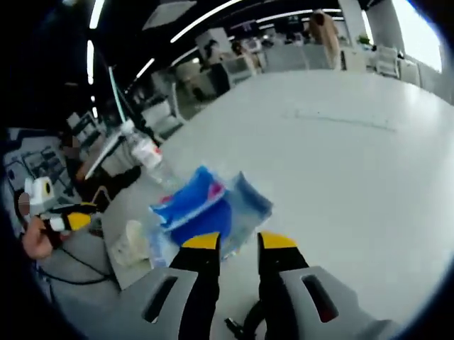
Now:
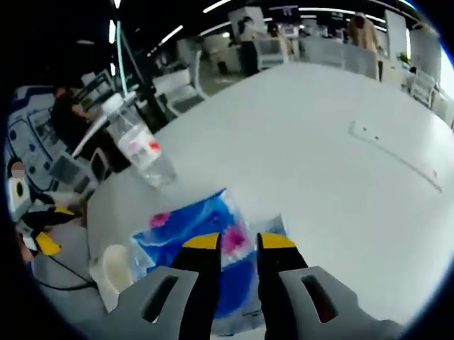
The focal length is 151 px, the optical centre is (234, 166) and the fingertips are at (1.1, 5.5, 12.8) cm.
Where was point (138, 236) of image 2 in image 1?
[154, 205]
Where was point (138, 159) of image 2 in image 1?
[148, 161]
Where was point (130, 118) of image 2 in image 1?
[139, 134]
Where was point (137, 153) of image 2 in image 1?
[147, 157]
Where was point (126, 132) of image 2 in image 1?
[138, 143]
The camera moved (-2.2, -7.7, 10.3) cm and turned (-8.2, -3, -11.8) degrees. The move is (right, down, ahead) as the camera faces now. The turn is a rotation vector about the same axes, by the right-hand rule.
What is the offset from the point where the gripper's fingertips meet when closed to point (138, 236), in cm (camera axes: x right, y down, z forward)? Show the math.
In image 1: (154, 205)
Lens distortion: too large to triangulate
Depth ≈ 14.1 cm
Right of the camera ≈ -11.5 cm
Down from the camera ≈ 8.5 cm
Offset = (right, down, depth) - fingertips = (-11.5, 8.5, 14.1) - (1.1, 5.5, 12.8) = (-12.6, 3.0, 1.3) cm
Is that point where the fingertips would close? no
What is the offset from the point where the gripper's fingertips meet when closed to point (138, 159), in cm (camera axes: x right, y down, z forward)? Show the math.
In image 1: (148, 161)
Lens distortion: too large to triangulate
Depth ≈ 18.2 cm
Right of the camera ≈ -13.4 cm
Down from the camera ≈ -1.0 cm
Offset = (right, down, depth) - fingertips = (-13.4, -1.0, 18.2) - (1.1, 5.5, 12.8) = (-14.5, -6.5, 5.4) cm
Is that point where the fingertips would close? no
